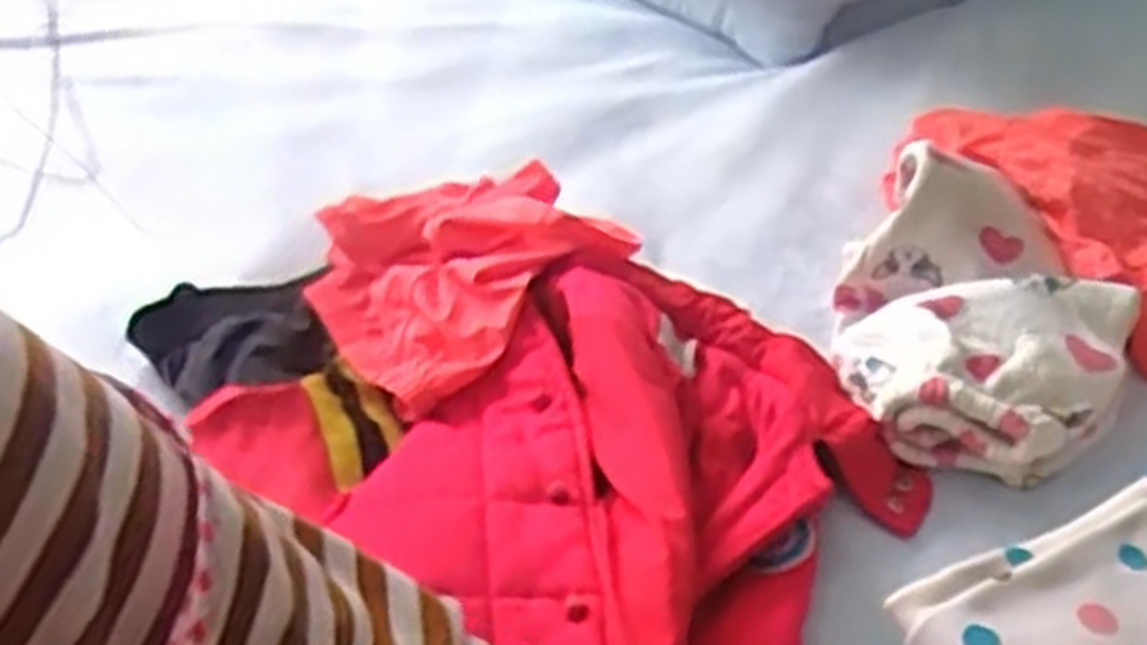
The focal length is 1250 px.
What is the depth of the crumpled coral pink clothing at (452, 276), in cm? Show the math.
Opposite edges: (336, 353), (555, 179)
Physical size ≈ 18.4 cm
Size in the image = √((555 - 336)² + (353 - 179)²) = 280 px
Depth = focal length × physical size / size in the image = 1250 × 18.4 / 280 = 82.1 cm
